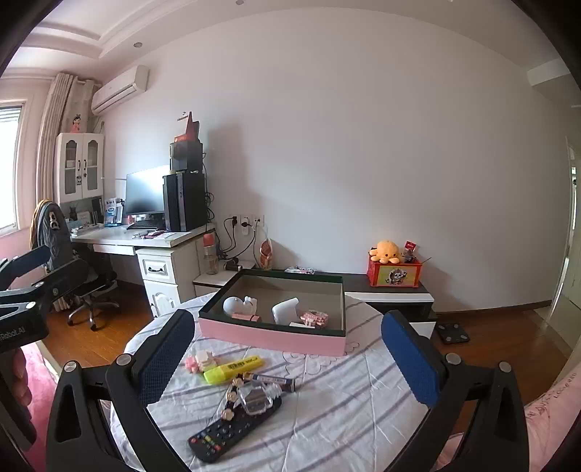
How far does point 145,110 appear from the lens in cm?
145.9

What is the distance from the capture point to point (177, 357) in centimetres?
8.2

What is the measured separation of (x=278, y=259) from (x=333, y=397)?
4.337 feet

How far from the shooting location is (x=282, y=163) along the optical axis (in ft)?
4.603

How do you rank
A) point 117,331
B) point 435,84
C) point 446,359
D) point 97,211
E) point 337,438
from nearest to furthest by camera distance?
point 446,359, point 337,438, point 435,84, point 117,331, point 97,211

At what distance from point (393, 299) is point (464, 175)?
3.469 feet

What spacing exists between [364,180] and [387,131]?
38.3 centimetres

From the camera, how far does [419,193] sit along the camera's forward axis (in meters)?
1.280

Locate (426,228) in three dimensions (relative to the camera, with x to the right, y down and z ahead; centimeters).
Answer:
(96.9, -14.0, 132.8)

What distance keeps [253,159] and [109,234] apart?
4.236 feet

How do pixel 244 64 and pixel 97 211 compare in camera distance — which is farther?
pixel 97 211

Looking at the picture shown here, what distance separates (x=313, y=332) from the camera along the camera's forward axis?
0.357 m

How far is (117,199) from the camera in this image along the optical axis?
67.66 inches

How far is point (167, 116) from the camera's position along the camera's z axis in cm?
144.5

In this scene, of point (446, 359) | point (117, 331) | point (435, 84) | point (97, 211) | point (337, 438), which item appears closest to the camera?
point (446, 359)

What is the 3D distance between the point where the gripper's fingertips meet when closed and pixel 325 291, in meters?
0.465

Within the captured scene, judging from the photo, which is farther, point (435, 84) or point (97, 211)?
point (97, 211)

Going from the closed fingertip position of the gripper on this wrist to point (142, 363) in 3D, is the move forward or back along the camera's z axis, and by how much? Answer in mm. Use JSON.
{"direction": "back", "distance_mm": 68}

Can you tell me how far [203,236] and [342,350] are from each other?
4.113ft

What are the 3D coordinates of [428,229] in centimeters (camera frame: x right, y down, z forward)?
(98.8, -13.3, 132.6)

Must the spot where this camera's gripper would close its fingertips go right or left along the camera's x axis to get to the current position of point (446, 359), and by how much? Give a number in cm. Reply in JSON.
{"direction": "right", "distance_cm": 5.9}

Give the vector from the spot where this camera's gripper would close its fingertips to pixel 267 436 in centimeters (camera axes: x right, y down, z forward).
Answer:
(-2.4, 19.9, 7.7)

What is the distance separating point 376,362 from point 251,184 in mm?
1367

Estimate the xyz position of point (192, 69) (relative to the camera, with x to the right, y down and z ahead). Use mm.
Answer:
(-783, -1504, 1300)

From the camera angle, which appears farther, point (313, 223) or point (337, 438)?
point (313, 223)

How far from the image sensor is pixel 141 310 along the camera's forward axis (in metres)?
1.634

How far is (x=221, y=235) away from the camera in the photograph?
1593mm
